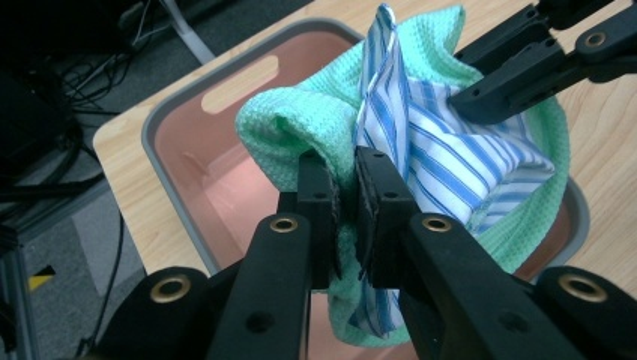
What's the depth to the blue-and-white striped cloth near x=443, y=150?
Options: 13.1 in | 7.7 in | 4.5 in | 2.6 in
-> 4.5 in
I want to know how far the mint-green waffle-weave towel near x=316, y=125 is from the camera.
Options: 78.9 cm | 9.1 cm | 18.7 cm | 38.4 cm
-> 9.1 cm
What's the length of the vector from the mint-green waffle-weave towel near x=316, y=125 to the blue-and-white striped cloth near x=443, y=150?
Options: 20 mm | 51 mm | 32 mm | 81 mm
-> 51 mm
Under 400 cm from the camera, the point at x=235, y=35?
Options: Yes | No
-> Yes
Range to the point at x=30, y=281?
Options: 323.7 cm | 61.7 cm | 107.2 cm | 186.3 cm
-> 107.2 cm
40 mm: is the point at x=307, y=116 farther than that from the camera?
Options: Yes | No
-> Yes
